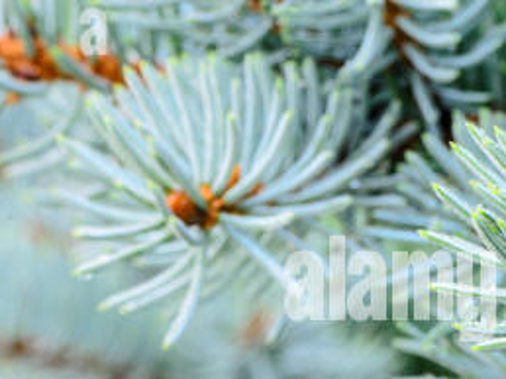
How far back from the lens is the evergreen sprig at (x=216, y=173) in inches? Roughly 8 in.
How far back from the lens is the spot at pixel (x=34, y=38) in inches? Roughly 9 in.
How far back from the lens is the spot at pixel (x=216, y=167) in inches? Roughly 8 in.
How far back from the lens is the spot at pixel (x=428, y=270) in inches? Roughly 8 in.
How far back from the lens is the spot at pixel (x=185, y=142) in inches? Roughly 8 in.
